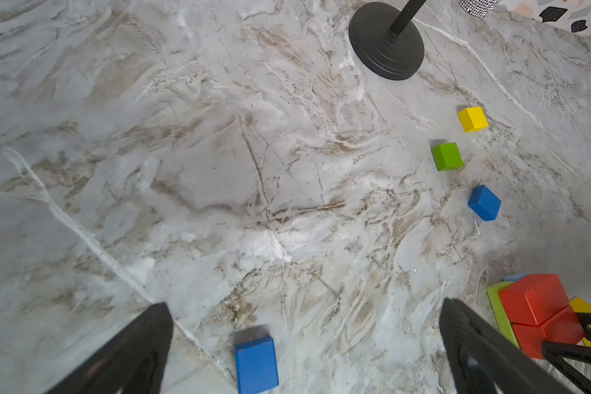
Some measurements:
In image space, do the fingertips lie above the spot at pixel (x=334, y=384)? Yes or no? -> Yes.
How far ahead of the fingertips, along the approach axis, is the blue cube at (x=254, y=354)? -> About 6.5 centimeters along the axis.
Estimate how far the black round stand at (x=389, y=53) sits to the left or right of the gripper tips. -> About 11.3 centimeters right.
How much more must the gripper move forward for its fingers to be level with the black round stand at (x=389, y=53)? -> Something like 32.1 centimeters.
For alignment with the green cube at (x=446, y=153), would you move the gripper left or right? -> Easy: right.
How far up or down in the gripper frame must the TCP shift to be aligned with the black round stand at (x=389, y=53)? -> Move 4.9 centimeters up.
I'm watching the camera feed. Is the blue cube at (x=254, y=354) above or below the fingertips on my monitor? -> The blue cube at (x=254, y=354) appears below the fingertips in the photo.
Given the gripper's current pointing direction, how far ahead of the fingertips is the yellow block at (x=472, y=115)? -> The yellow block at (x=472, y=115): 30.4 centimeters.
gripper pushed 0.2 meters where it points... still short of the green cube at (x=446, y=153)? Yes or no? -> Yes.
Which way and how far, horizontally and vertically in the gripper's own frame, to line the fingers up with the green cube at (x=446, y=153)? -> Move the gripper 17.6 centimeters right and 5.3 centimeters down.
